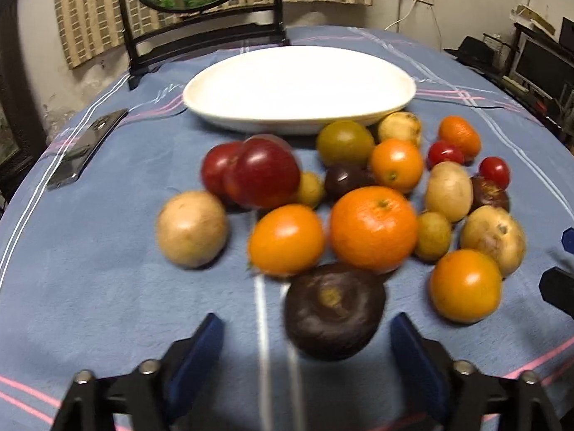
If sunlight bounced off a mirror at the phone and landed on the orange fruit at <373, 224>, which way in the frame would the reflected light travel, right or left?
Right
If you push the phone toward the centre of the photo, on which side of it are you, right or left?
Left
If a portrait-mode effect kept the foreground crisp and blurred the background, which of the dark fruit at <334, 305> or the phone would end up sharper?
The dark fruit
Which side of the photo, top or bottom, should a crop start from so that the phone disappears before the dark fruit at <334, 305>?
Top
